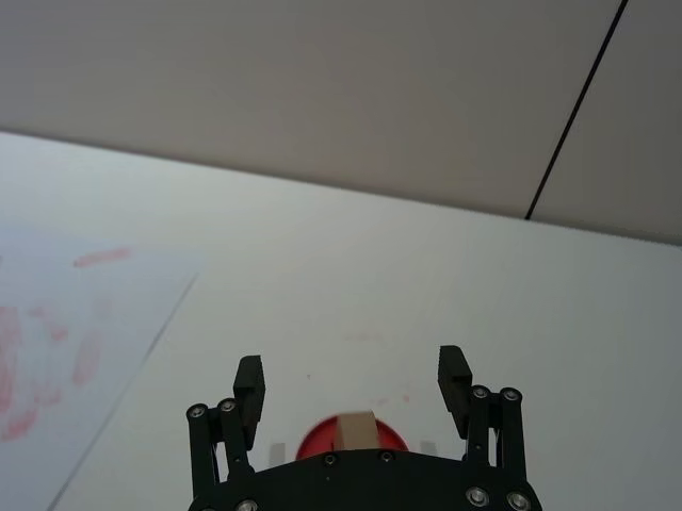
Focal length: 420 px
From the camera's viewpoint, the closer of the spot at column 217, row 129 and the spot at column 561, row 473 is the spot at column 561, row 473.
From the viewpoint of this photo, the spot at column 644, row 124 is 38.0 cm away.
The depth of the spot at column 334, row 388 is 27.7 cm.
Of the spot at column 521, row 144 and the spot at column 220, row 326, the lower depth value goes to the spot at column 220, row 326.
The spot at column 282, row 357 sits 28.9 cm from the camera.
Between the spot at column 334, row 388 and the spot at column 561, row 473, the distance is 14.9 cm.
